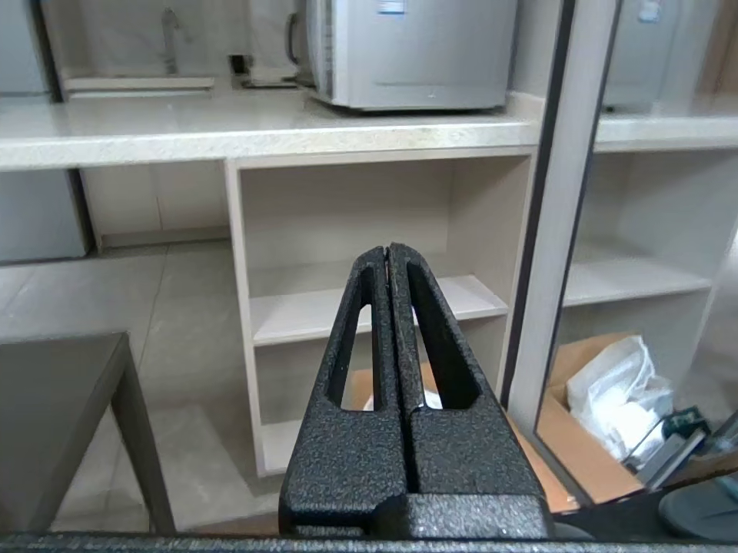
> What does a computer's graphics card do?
It processes and produces the images that are shown on the screen.
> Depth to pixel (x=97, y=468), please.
Roughly 1.207 m.
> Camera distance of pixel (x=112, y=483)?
Roughly 1.170 m.
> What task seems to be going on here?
No clear task is visible, as the gripper's fingers are closed together and don't appear to be holding anything.
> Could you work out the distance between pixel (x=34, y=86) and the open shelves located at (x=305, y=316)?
Roughly 1.874 m.
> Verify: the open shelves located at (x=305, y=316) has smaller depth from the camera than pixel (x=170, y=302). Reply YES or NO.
YES.
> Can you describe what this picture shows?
A black two-fingered gripper points toward a pale counter with open shelving beneath it, with an appliance on top and a reflective glass panel to the right.
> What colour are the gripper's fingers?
Black
